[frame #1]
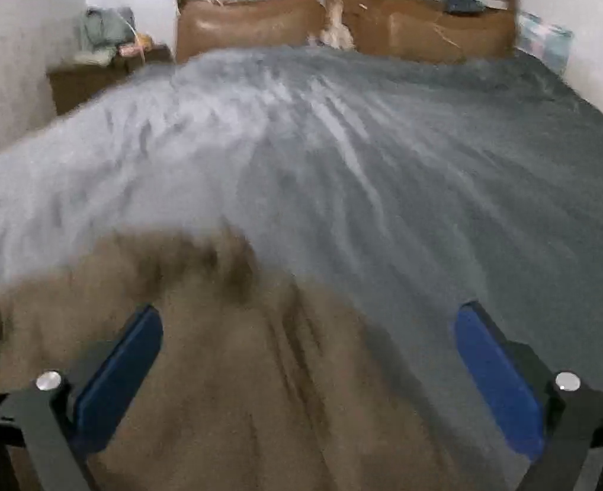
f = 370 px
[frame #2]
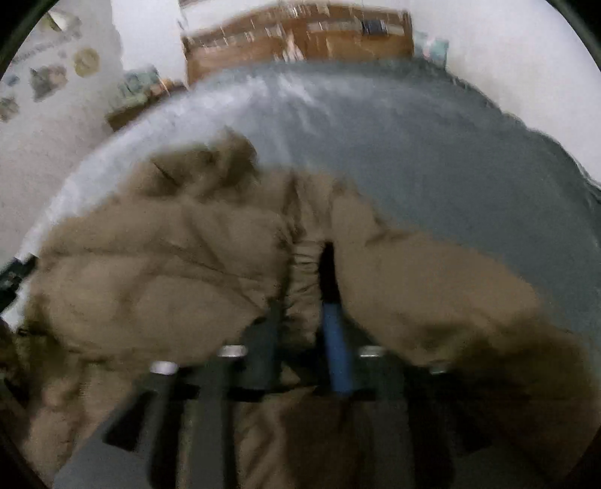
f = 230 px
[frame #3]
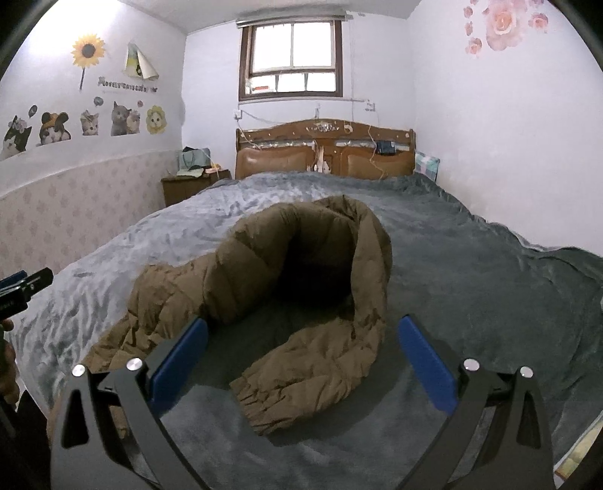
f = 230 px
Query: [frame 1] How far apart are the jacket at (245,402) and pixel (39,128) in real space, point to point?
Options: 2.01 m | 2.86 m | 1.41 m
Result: 2.01 m
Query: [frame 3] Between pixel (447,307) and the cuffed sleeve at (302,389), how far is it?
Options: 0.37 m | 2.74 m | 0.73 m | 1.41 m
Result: 0.37 m
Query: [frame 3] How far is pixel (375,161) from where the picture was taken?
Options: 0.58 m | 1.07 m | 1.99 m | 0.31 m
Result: 1.99 m
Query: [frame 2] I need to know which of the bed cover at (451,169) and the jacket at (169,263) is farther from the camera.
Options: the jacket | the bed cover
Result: the bed cover
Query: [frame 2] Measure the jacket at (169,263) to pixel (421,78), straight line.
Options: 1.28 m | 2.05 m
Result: 1.28 m
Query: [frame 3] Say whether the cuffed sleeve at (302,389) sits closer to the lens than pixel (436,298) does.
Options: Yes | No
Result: Yes
